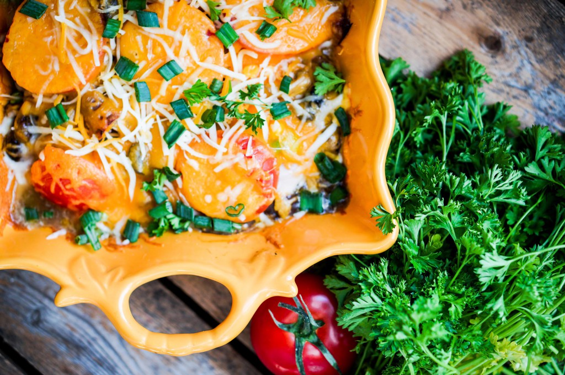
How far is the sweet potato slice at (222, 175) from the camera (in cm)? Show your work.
Opposite edges: (177, 169), (277, 169)
Real size: about 5.8 cm
Size in pixels = 277 - 177 = 100 px
Focal length: about 1180 px
Distance = focal length * real size / size in pixels = 1180 * 5.8 / 100 = 68.4 cm
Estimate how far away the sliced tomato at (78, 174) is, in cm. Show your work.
Opposite edges: (30, 180), (113, 180)
Real size: about 4.7 cm
Size in pixels = 113 - 30 = 83 px
Distance = focal length * real size / size in pixels = 1180 * 4.7 / 83 = 66.8 cm
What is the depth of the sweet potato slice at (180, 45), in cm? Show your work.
Opposite edges: (120, 55), (205, 15)
Real size: about 5.4 cm
Size in pixels = sqrt((205 - 120)^2 + (55 - 15)^2) = 94 px
Distance = focal length * real size / size in pixels = 1180 * 5.4 / 94 = 67.8 cm
